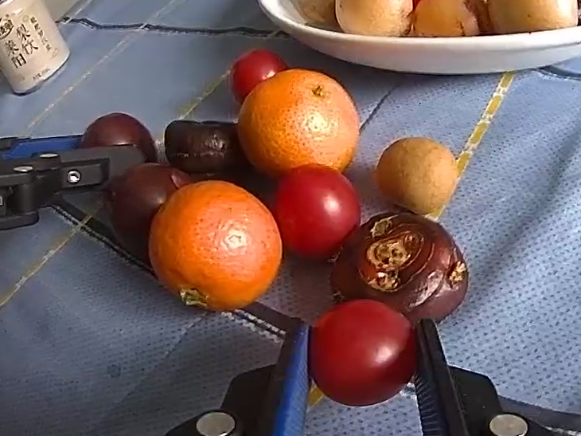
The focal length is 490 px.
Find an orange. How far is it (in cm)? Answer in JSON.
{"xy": [212, 239], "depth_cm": 14.4}
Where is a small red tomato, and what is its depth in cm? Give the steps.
Location: (362, 343)
Endpoints: (362, 299), (362, 405)
Span in pixels = 405 - 299 = 106 px
Real span: about 2.6 cm
Depth = focal length * real span / span in pixels = 490 * 2.6 / 106 = 12.0 cm
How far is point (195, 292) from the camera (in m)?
0.146
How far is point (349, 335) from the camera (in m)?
0.111
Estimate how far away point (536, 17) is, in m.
0.189
